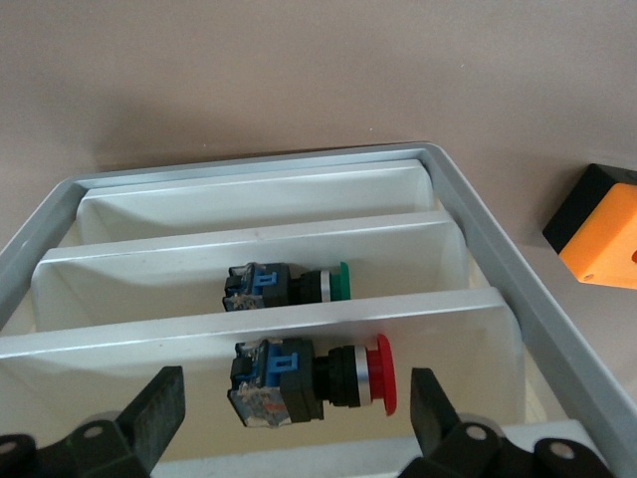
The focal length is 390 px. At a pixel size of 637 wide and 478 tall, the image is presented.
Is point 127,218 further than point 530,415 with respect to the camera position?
Yes

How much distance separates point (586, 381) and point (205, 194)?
0.248 metres

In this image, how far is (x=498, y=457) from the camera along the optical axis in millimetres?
97

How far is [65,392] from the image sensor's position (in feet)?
0.635

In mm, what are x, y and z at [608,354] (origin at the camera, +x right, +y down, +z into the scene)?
(372, 144, 496)

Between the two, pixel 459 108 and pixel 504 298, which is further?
pixel 459 108

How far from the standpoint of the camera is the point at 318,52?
0.251 metres

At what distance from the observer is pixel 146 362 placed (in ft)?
0.614

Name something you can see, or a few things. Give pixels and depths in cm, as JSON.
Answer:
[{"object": "open drawer", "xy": [478, 250], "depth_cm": 21.6}, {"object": "green-capped button", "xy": [289, 286], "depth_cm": 23.7}, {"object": "red-capped button", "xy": [314, 378], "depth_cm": 18.0}]

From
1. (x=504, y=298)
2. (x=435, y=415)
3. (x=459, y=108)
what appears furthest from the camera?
(x=459, y=108)

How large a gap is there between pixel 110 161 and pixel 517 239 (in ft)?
1.176

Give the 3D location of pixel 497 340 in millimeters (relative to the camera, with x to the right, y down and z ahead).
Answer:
(85, 47, 187)

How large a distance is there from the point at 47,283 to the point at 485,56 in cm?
31.2

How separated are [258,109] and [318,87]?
0.147 feet

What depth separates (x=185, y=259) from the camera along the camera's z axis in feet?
0.782

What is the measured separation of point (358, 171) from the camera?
0.924 ft

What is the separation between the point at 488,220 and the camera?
0.220 meters

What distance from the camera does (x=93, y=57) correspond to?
0.246m
